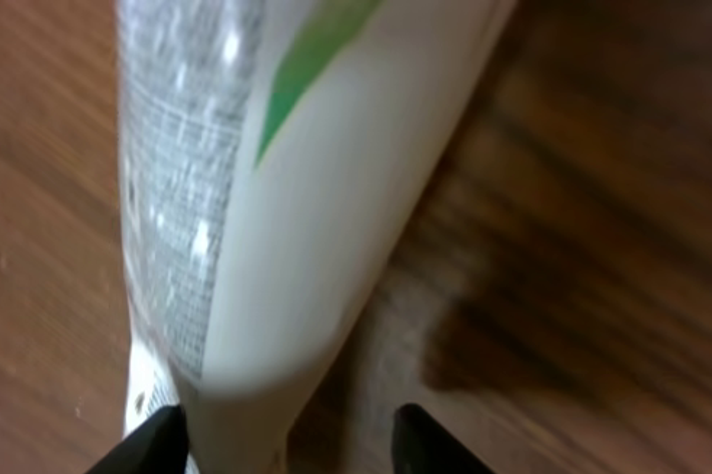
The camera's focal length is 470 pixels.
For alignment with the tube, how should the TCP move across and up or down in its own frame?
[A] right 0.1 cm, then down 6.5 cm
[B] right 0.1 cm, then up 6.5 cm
[B]

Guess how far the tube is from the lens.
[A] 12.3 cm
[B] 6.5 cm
[B]

